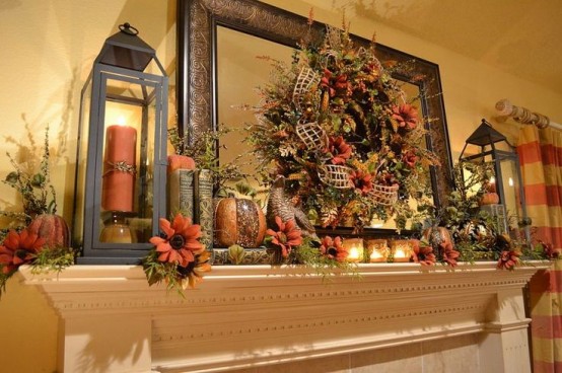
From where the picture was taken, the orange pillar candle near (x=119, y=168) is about 4.7 feet away.
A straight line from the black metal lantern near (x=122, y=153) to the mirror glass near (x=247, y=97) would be 2.0 feet long.
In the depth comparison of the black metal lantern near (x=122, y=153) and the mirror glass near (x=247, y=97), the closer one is the black metal lantern.
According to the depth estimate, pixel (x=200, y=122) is 5.9 feet from the camera.
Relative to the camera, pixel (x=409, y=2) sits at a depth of 8.2 feet.
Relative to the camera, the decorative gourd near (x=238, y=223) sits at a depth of 5.0 feet.
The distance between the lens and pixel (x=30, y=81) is 5.4 feet.
